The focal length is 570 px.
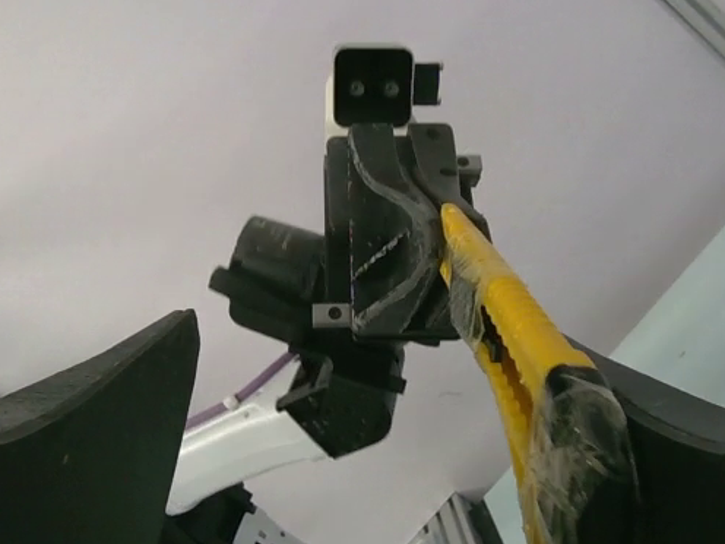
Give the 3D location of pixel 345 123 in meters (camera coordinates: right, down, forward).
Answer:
(-0.009, -0.080, 0.306)

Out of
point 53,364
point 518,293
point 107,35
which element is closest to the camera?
point 518,293

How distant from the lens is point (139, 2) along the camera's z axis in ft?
2.29

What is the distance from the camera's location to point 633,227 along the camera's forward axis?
0.81 meters

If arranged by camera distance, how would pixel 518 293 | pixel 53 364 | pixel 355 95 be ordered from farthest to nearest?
pixel 53 364, pixel 355 95, pixel 518 293

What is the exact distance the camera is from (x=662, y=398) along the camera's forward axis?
0.09m

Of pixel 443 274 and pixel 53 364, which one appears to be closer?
pixel 443 274

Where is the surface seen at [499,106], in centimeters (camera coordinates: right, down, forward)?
(18.3, -22.3, 76.3)

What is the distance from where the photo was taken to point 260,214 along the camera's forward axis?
772 mm

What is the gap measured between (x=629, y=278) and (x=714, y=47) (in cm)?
32.8

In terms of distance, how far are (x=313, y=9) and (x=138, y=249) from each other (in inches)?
15.52

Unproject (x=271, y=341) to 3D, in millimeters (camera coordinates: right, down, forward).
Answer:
(-130, 98, 813)

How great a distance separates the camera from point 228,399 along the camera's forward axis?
0.43m

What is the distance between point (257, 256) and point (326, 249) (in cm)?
7.2

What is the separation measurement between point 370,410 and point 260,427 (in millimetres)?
86

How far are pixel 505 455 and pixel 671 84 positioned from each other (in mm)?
582

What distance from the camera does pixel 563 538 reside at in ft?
0.34

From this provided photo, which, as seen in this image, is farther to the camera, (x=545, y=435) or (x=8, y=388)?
(x=8, y=388)

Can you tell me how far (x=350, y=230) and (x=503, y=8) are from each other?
601 mm

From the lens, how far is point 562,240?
0.81m

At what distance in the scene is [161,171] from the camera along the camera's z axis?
2.465 feet

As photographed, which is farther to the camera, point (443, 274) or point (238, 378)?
point (238, 378)

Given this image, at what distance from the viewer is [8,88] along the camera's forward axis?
71.3cm
